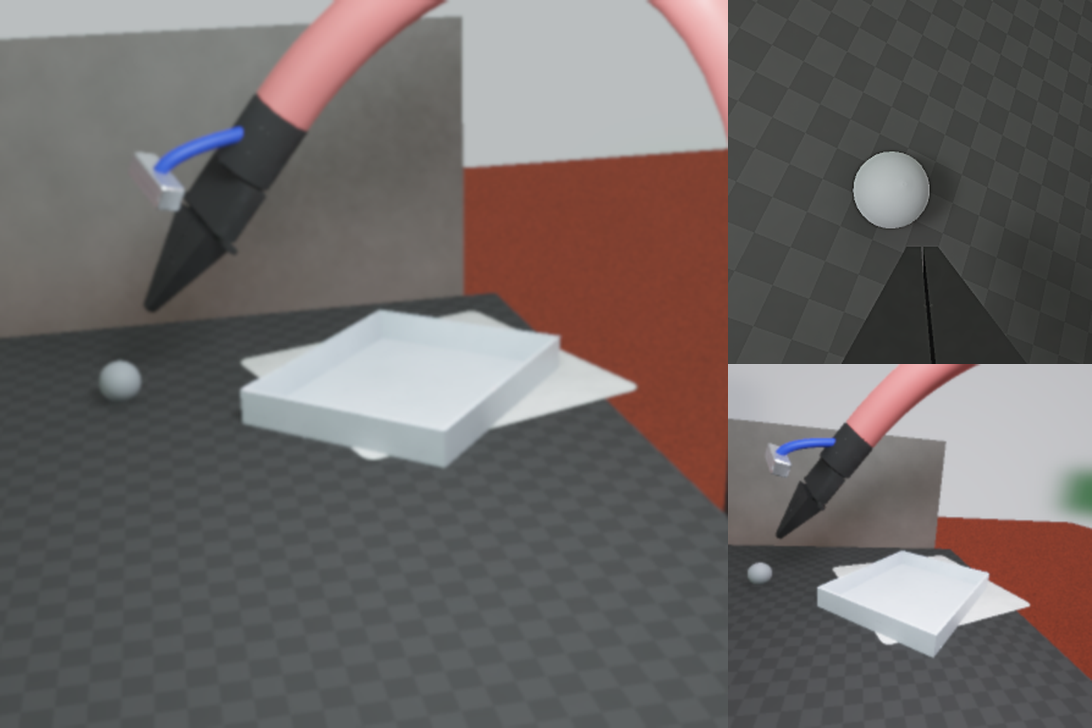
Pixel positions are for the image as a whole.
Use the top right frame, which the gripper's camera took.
<question>how far left-right is the ball at (891,190) relative to the hand
Give it in millimeters.</question>
<answer>Approximately 13 mm left.</answer>
<question>The ball at (891,190) — depth? Give it in millimeters.</question>
<answer>Its depth is about 190 mm.</answer>
